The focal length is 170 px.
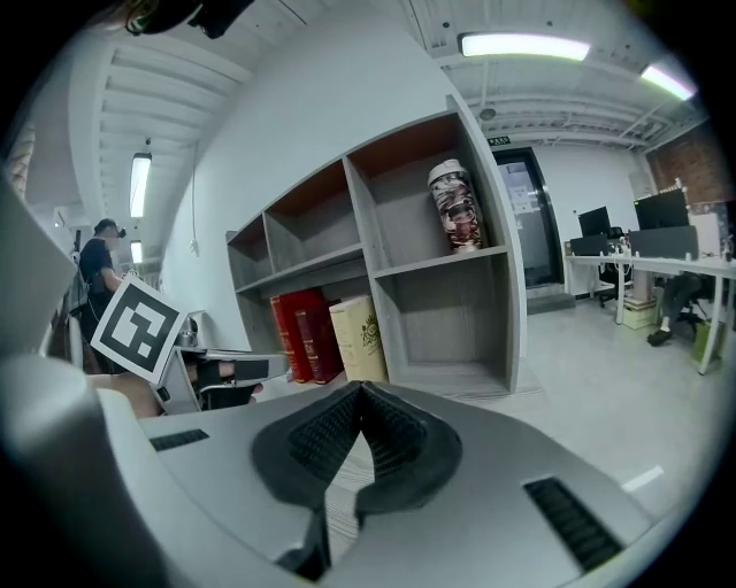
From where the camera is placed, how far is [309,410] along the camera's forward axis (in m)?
0.068

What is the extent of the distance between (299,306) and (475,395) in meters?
0.500

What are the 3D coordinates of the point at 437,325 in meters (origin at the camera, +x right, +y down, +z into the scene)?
(0.184, 0.080, 0.431)

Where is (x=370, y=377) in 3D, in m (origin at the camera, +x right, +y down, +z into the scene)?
(0.009, 0.196, 0.390)

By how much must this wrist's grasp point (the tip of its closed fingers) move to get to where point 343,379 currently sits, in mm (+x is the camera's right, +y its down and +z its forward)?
(-61, 190, 359)

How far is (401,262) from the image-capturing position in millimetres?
439

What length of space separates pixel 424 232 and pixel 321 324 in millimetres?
367

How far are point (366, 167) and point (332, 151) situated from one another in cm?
21.7

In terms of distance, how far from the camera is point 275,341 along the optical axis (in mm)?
735

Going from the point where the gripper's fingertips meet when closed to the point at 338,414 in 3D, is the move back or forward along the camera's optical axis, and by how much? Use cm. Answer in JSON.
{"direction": "back", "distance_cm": 2.8}

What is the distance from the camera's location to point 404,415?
0.067 metres

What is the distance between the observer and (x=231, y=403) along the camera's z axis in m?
0.139

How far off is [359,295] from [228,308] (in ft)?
3.185

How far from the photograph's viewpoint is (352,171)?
329 mm

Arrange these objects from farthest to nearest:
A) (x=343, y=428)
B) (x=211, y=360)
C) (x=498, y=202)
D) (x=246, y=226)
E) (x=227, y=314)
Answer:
(x=227, y=314) > (x=246, y=226) > (x=498, y=202) > (x=211, y=360) > (x=343, y=428)

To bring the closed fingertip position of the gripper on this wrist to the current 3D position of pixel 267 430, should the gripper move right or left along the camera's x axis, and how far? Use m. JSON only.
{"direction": "left", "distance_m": 0.031}

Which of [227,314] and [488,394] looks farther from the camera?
[227,314]

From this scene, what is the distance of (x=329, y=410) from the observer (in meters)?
0.072

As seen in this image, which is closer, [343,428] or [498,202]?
[343,428]

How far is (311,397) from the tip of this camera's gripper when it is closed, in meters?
0.033

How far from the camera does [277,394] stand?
1.435 ft

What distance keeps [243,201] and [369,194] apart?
2.437ft

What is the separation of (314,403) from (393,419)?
0.039m

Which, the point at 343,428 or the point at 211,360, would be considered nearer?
the point at 343,428

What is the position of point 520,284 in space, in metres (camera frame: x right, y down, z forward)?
(0.369, -0.026, 0.338)

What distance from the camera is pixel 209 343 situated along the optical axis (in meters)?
1.281

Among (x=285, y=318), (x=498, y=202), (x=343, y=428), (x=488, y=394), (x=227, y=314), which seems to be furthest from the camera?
(x=227, y=314)
